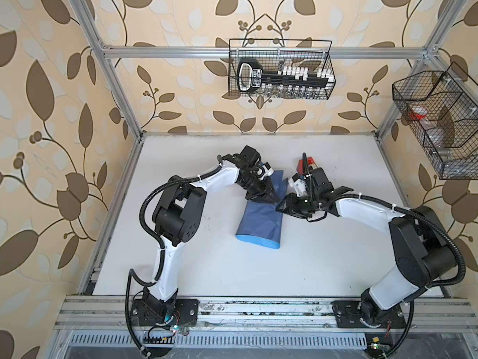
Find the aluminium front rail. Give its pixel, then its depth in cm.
(77, 313), 76.4 cm
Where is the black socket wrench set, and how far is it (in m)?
(288, 82), 0.847 m
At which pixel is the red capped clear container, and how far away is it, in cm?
(418, 112), 82.1 cm
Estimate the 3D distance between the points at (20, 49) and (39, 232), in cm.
46.6
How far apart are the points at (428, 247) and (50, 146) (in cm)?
94.2
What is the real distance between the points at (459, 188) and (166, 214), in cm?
86.5
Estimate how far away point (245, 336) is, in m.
0.718
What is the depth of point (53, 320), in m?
0.744
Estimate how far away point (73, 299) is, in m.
0.789
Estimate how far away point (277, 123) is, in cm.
121.8
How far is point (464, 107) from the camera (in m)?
0.754
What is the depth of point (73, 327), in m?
0.728
